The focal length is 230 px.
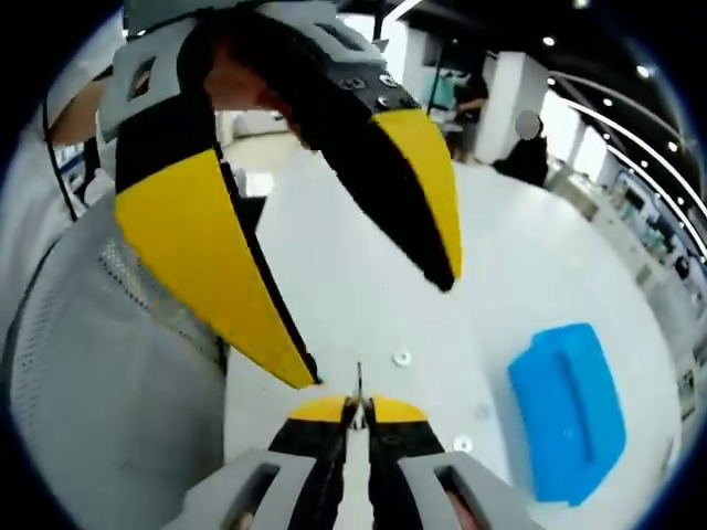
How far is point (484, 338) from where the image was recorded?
20.9 centimetres

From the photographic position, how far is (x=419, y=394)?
6.63 inches

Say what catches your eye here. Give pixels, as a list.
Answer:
- blue container (563, 410)
- tweezers (359, 379)

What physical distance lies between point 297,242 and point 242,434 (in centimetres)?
21.8

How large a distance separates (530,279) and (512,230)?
0.14m

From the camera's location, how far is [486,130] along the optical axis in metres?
2.67

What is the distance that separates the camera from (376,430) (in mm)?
72

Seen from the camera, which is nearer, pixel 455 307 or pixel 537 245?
pixel 455 307

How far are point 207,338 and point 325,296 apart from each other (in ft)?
0.41

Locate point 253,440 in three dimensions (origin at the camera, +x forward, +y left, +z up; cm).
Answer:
(13.0, 7.6, -11.7)

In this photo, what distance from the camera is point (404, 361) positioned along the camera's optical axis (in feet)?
0.62

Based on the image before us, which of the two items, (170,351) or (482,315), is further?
(482,315)

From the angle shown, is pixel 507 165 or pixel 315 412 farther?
pixel 507 165

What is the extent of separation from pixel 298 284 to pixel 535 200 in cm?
74.0

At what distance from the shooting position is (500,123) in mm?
2403

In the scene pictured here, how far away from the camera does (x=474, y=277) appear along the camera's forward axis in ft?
0.88

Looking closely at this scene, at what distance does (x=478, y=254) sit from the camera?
0.30m

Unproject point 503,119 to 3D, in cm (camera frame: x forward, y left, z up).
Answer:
(234.1, -216.8, 237.3)
